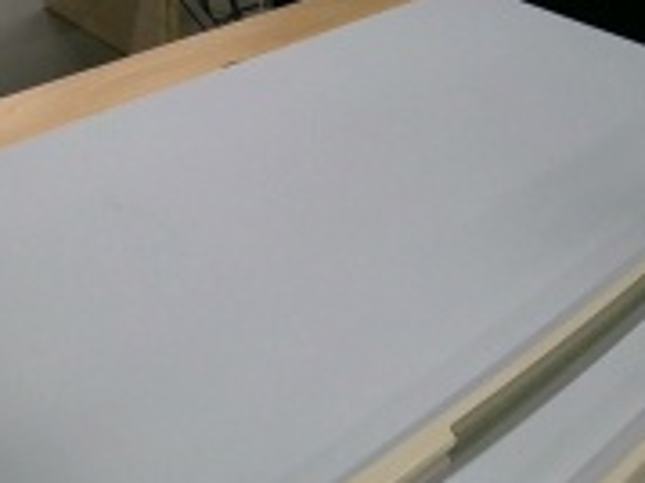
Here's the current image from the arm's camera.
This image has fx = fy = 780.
farther one between pixel (376, 30) and pixel (23, 189)	pixel (376, 30)
pixel (466, 41) depth (from camera)	63.1 cm
closest between pixel (603, 1) and pixel (293, 448)	pixel (293, 448)
pixel (145, 373) depth from viewpoint	33.0 cm
pixel (466, 41) distance from pixel (23, 189)	36.7 cm
pixel (484, 373) depth	35.1 cm
line length pixel (376, 30) to pixel (603, 1)	59.2 cm
